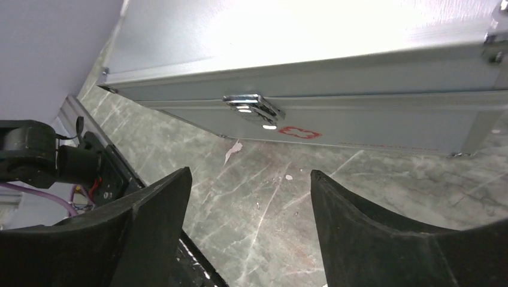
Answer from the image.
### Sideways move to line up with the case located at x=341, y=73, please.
Maybe 0.040 metres right.

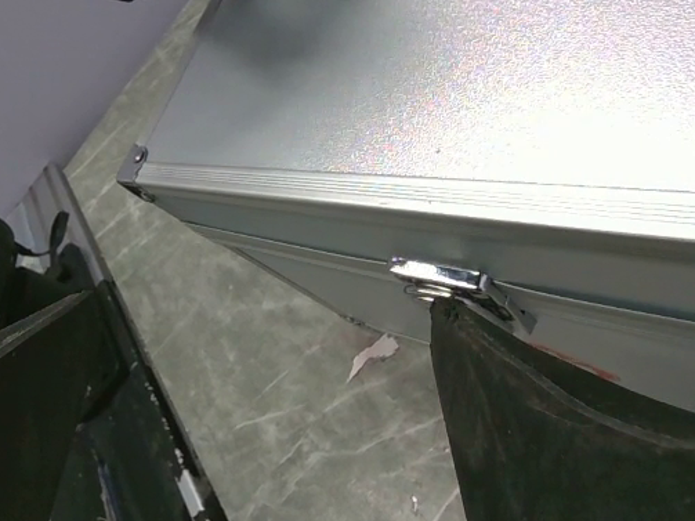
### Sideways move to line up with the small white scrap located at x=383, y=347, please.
Maybe 0.057 metres right.

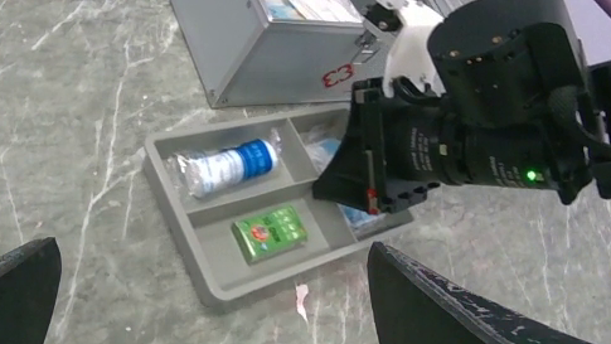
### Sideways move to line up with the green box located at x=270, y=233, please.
Maybe 0.034 metres right.

